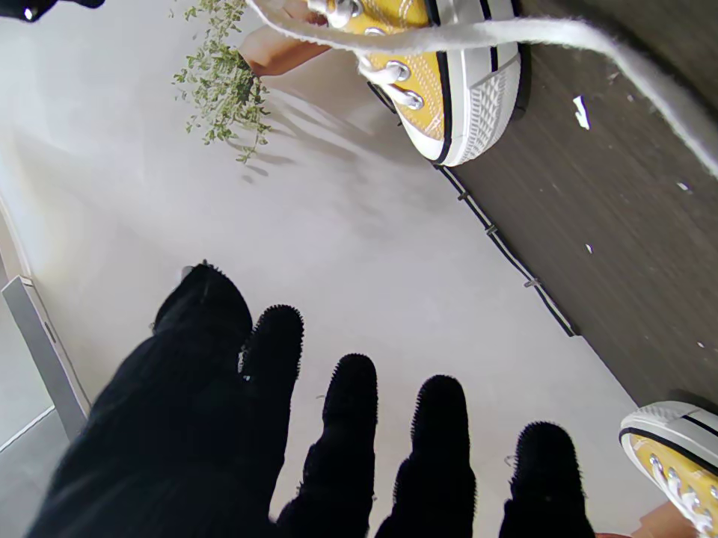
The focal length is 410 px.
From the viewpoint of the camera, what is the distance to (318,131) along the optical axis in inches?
19.95

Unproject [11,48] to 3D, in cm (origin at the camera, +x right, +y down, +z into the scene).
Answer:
(-49.4, -31.5, 54.3)

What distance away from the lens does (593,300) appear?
312 millimetres

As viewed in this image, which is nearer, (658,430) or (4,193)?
(658,430)

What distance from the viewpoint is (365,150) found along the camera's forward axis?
504mm

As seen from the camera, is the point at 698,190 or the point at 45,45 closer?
the point at 698,190

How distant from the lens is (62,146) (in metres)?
0.525

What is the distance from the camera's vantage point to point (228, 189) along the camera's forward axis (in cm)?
50.6

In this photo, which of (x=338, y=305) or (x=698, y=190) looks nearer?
(x=698, y=190)

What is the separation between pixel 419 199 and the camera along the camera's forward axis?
1.617ft

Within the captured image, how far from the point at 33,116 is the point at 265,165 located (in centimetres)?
34.8

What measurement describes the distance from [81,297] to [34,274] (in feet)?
0.266

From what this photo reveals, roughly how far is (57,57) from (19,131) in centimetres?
11.6

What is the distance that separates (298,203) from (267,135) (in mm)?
95

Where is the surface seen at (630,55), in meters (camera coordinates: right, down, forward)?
(0.075, -0.059, 0.125)

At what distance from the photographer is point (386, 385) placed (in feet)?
1.555

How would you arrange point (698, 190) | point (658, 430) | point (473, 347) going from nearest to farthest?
point (698, 190), point (658, 430), point (473, 347)

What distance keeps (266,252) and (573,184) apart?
35.8 centimetres

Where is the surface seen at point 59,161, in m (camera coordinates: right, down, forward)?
(-0.409, -0.147, 0.523)

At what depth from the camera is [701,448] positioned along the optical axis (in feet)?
0.719

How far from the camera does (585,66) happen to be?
0.480 ft

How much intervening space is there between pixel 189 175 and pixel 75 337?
0.857ft

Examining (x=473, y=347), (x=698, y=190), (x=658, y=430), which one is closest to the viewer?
(x=698, y=190)
